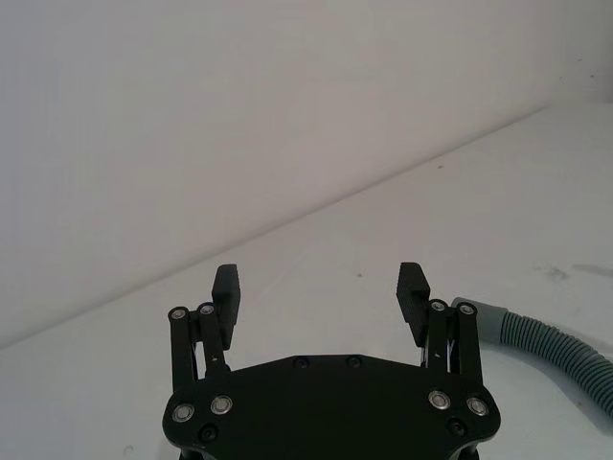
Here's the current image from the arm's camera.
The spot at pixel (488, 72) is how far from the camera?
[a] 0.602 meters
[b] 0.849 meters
a
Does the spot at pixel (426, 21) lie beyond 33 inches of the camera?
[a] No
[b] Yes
a
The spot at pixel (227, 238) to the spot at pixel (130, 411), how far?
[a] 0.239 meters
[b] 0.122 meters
a
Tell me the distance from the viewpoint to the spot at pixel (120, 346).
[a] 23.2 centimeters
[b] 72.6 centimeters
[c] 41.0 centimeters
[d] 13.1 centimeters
c
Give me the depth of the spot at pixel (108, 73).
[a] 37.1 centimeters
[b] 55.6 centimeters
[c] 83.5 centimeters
a
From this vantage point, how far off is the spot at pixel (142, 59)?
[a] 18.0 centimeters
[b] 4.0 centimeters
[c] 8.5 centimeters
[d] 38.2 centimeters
d
